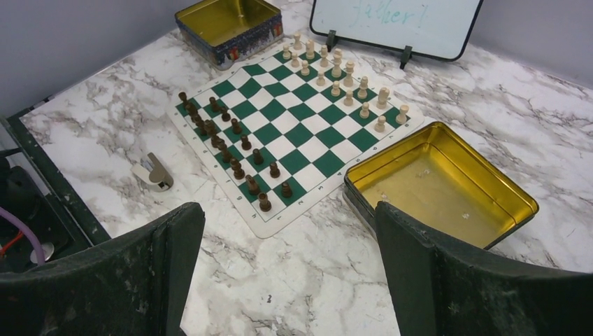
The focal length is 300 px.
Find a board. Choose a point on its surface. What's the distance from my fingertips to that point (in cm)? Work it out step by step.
Where the fingertips would meet: pixel (287, 208), depth ≈ 14.9 cm
Board: pixel (429, 24), depth ≈ 54.2 cm
Ahead = object depth - fingertip depth = 54.2 - 14.9 = 39.3 cm
Right of the fingertips ≈ 24.1 cm
Down from the fingertips ≈ -28.0 cm
Total distance = √(ahead² + right² + down²) = √(39.3² + 24.1² + (-28.0)²) = 53.9 cm
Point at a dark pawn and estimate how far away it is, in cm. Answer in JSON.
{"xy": [264, 202], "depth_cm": 41.6}
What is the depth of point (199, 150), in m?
0.496
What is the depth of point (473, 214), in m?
0.404
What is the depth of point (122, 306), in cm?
8.2
